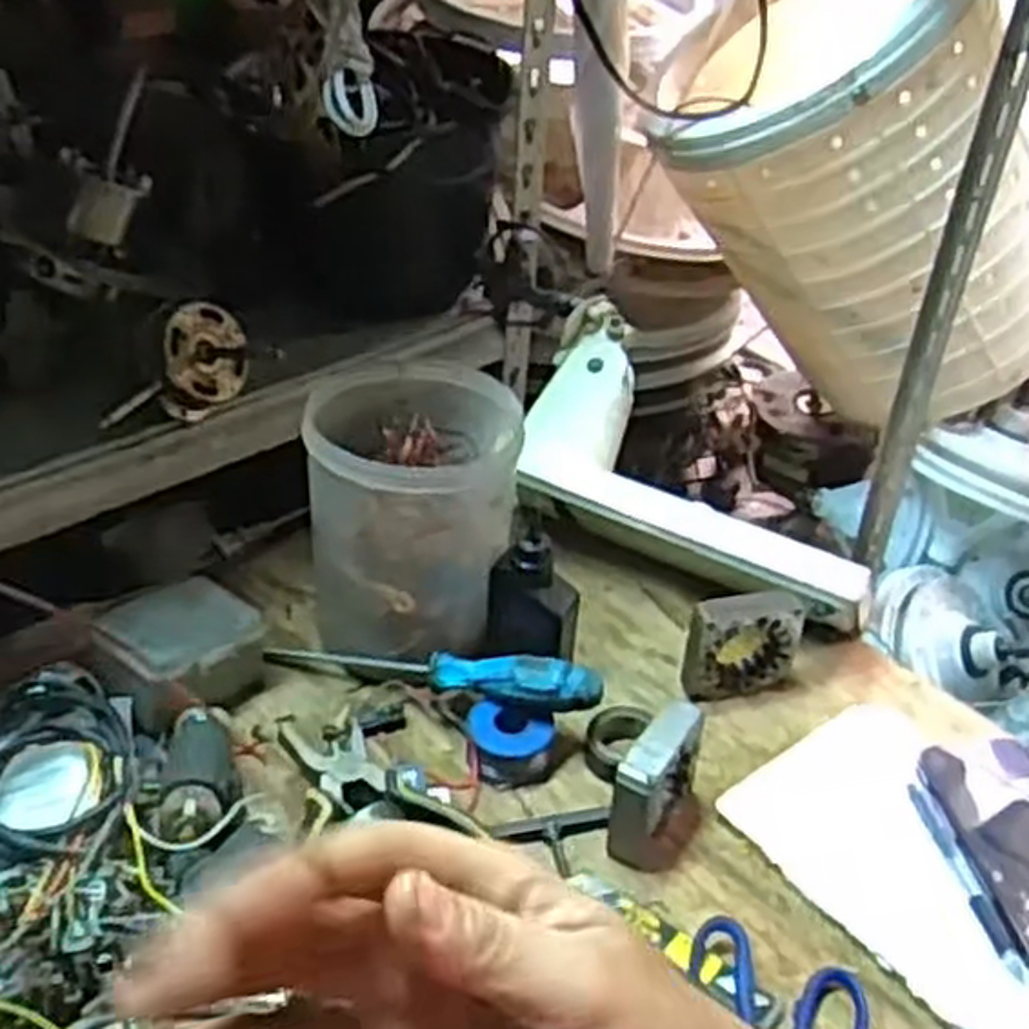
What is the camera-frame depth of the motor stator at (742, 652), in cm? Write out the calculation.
Edge pixels: (684, 644), (800, 644)
True span across the view ≈ 7.9 cm
Span in the image = 800 - 684 = 116 px
Focal length ≈ 1210 px
Depth = focal length · true span / span in the image = 1210 · 7.9 / 116 = 82.4 cm
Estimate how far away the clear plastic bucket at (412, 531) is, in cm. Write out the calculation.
Edge pixels: (412, 365), (412, 661)
True span across the view ≈ 20.1 cm
Span in the image = 661 - 365 = 296 px
Depth = focal length · true span / span in the image = 1210 · 20.1 / 296 = 82.2 cm
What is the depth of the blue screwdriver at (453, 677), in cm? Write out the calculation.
Edge pixels: (269, 649), (597, 703)
True span across the view ≈ 21.9 cm
Span in the image = √((597 - 269)² + (703 - 649)²) = 332 px
Depth = focal length · true span / span in the image = 1210 · 21.9 / 332 = 79.8 cm
